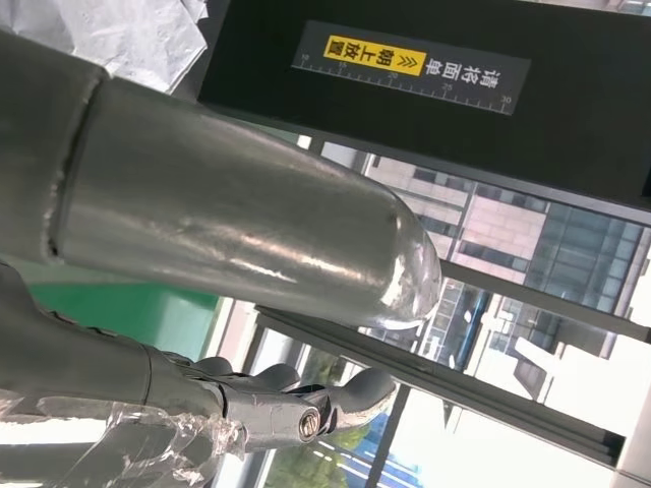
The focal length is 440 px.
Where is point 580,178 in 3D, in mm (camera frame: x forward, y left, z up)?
(351, -195, 50)

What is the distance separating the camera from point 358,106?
403 mm

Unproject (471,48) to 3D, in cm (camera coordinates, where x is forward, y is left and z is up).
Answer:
(38.3, -12.3, 16.7)

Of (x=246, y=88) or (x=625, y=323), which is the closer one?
(x=246, y=88)

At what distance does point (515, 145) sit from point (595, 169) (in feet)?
0.196

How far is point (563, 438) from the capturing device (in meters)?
1.828

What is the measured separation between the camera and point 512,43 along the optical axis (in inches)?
14.76

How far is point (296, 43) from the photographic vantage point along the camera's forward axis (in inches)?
16.74

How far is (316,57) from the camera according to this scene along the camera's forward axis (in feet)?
1.373

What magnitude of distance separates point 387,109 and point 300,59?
0.101 m

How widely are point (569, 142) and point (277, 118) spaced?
0.249m

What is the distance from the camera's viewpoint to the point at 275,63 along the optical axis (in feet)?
1.405

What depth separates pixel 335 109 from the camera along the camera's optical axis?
0.408m

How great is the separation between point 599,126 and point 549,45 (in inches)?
3.07

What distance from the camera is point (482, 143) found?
1.221 ft

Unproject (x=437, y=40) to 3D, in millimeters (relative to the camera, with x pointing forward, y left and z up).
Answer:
(391, -97, 178)

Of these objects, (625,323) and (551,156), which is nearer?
(551,156)

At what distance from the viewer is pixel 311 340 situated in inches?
88.02

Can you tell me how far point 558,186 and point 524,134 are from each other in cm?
5.0

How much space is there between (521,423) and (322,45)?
6.306 ft

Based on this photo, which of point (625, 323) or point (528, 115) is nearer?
point (528, 115)
